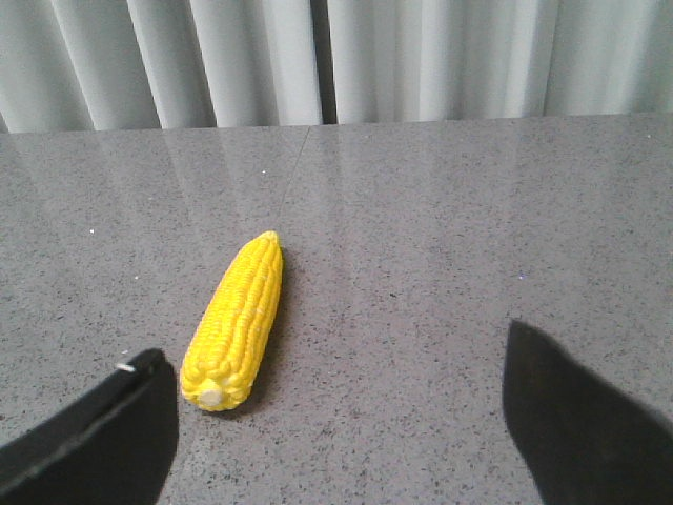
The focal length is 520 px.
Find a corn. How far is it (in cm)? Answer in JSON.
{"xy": [223, 358], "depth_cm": 31.9}
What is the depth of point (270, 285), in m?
0.391
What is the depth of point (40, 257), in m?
0.509
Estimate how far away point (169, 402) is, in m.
0.111
